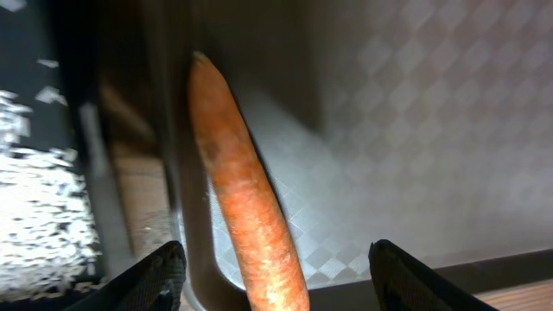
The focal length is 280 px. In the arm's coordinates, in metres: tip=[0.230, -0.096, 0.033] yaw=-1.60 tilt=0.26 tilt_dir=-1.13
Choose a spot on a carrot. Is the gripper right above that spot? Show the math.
Carrot: pixel (256, 224)
Where the gripper would land: (265, 225)
Error right in the picture: about -0.003 m
Error up in the picture: about 0.001 m
Picture right, in the arm's axes = (cos(yaw), sin(yaw)) = (cos(-1.60), sin(-1.60)) = (-0.029, -1.000)
Picture up, in the arm's axes = (-sin(yaw), cos(yaw)) = (1.000, -0.029)
Move = error right * picture right + error up * picture up = -0.003 * (-0.029, -1.000) + 0.001 * (1.000, -0.029) = (0.001, 0.003) m
Target = tip + move = (0.230, -0.096) + (0.001, 0.003) = (0.231, -0.093) m
Length of the move = sqrt(0.001^2 + 0.003^2) = 0.003 m
Lined up (within 0.02 m)? 0.003 < 0.02, so yes
